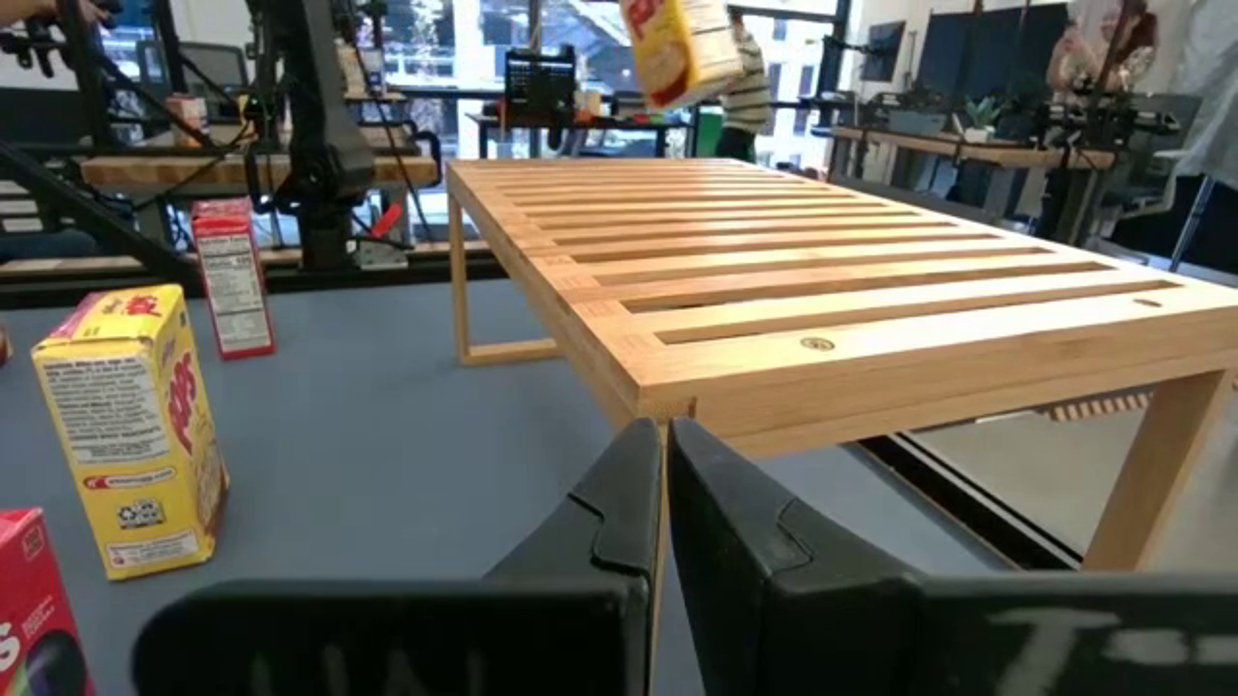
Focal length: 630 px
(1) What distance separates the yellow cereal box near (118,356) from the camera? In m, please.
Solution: About 0.26 m.
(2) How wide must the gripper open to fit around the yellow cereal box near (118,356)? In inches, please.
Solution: About 3 in.
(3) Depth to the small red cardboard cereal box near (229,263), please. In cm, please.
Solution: About 51 cm.
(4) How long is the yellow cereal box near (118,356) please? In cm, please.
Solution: About 14 cm.
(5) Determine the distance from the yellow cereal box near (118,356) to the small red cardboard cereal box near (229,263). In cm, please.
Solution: About 28 cm.
